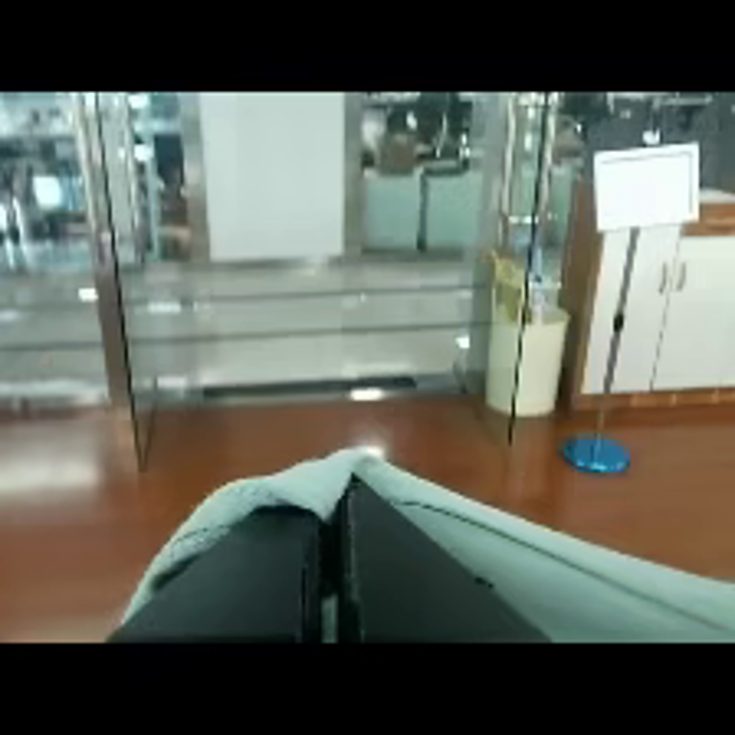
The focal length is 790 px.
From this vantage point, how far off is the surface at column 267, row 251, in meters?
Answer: Estimated at 1.261 m.
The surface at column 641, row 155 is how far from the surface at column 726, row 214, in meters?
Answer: About 0.329 m.
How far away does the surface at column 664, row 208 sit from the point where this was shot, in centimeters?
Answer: It's roughly 110.6 cm from the lens.
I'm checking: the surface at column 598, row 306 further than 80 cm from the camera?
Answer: Yes
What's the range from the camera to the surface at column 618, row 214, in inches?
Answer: Around 43.7 in.
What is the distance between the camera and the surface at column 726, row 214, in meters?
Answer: It's about 1.312 m away.
